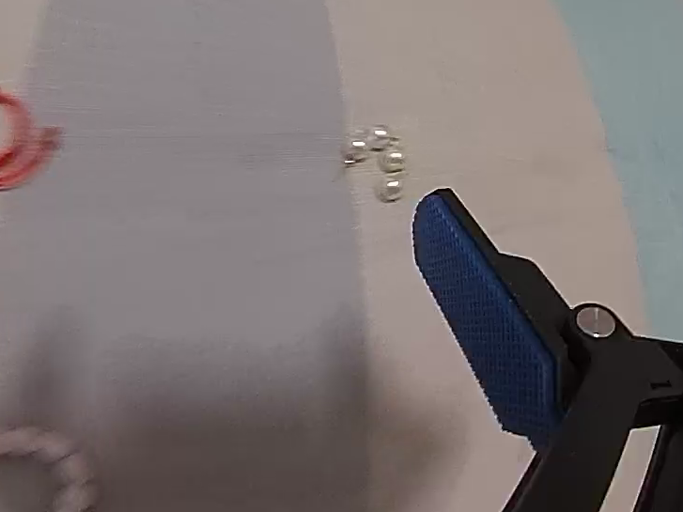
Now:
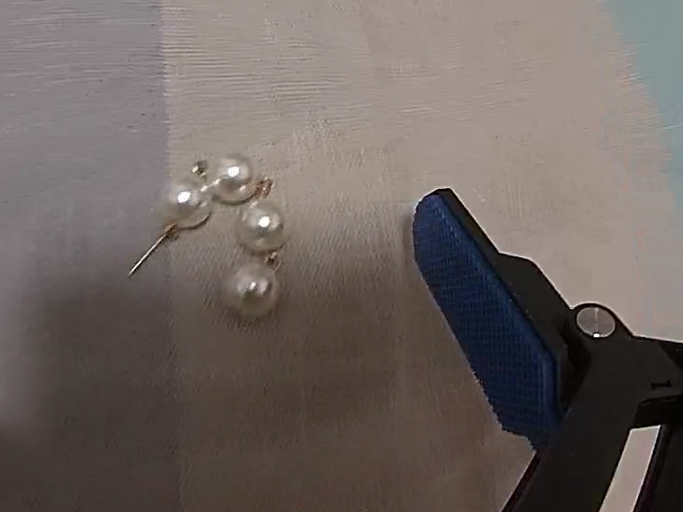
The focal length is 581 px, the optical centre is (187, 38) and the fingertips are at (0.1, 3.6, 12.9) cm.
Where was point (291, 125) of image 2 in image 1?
[405, 114]
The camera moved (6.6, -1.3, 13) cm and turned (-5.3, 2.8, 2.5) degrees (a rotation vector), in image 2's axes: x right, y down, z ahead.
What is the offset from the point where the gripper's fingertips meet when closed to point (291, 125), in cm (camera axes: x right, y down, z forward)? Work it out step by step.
Match in image 1: (405, 114)
Lens distortion: too large to triangulate
Estimated depth ~ 13.5 cm
Right of the camera = (x - centre x) * depth / focal length = (291 - 187) * 13.5 / 581 = 2.4 cm
Down from the camera = (y - centre y) * depth / focal length = (125 - 38) * 13.5 / 581 = 2.0 cm
Offset = (right, down, depth) - fingertips = (2.4, 2.0, 13.5) - (0.1, 3.6, 12.9) = (2.3, -1.6, 0.6) cm
If I closed now, would that point be between the fingertips? maybe
